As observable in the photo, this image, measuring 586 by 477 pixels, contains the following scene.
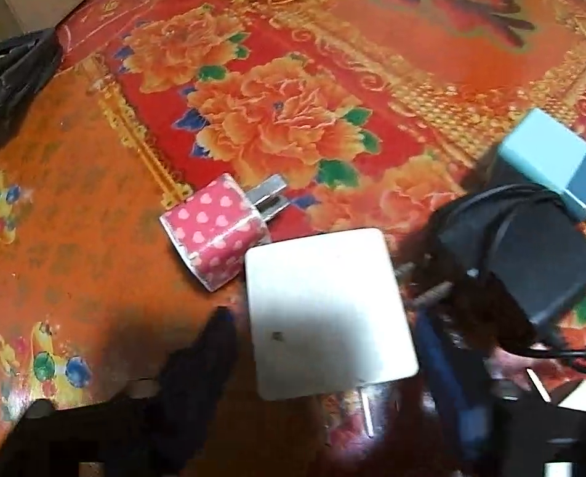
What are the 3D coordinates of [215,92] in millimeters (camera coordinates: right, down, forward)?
(-44, -81, 200)

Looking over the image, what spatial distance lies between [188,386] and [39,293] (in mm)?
123

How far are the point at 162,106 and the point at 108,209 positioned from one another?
69 mm

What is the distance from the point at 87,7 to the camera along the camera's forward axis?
284 mm

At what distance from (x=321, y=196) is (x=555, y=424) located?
0.418 feet

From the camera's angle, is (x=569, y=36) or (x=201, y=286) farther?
(x=569, y=36)

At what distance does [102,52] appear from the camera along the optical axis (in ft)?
0.78

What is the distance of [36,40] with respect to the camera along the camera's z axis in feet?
0.75

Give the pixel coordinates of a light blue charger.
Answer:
[554, 164]

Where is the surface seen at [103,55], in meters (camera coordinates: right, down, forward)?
(-0.145, -0.133, 0.235)

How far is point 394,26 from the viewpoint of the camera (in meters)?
0.22

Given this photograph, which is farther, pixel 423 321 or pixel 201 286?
pixel 201 286

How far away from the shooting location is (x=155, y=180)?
17.6 centimetres

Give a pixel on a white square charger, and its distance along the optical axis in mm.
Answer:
(329, 313), 111 mm

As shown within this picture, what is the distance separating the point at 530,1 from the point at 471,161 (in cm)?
22.0

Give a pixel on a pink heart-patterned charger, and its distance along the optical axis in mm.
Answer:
(218,239), 120 mm

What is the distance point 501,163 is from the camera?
5.32 inches

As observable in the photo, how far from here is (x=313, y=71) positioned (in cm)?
20.1

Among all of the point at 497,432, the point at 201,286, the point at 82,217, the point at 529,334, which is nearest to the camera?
the point at 497,432

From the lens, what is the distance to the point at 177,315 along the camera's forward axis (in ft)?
0.48
